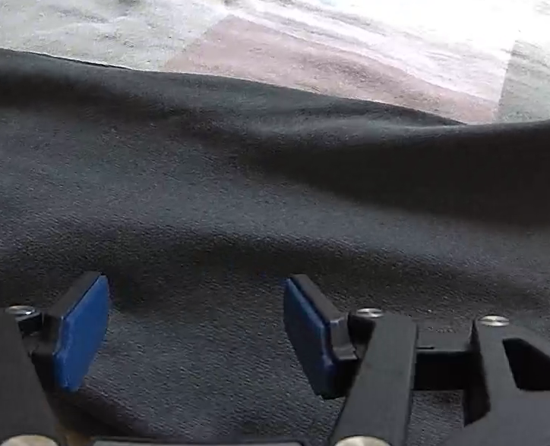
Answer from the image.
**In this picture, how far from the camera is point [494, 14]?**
About 36.7 centimetres

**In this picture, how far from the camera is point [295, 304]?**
About 12.4 centimetres

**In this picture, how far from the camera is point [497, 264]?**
About 21.2 centimetres

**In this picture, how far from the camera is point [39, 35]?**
About 30.2 centimetres

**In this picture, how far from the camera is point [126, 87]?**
About 25.1 centimetres

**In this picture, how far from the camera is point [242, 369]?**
About 17.8 centimetres

